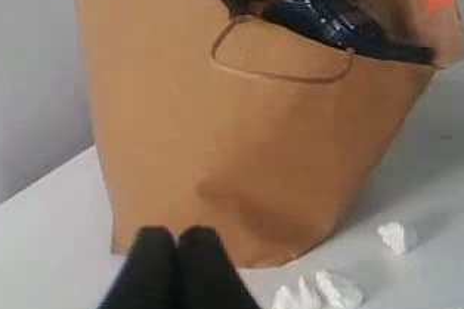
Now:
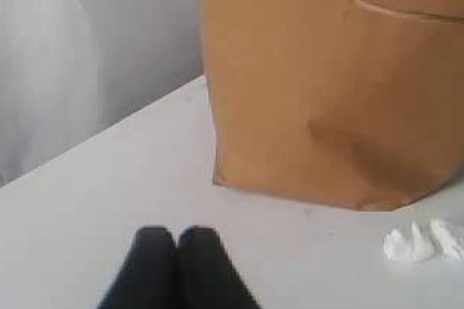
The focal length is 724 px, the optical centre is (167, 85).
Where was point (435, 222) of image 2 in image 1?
[319, 275]
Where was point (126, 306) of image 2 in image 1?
on the gripper
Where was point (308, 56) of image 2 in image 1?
[189, 122]
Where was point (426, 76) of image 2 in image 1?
[298, 135]
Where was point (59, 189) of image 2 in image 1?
out of view
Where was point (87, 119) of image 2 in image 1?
out of view
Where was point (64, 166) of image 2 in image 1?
out of view
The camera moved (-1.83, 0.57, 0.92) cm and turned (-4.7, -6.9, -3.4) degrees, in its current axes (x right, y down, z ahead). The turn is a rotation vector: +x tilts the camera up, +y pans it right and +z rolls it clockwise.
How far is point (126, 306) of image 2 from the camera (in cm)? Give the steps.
In image 1: it moves with the camera, so can't triangulate
Depth ≈ 9.0 cm
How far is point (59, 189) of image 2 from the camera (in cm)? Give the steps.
In image 1: out of view, so can't triangulate
Depth ≈ 71.9 cm
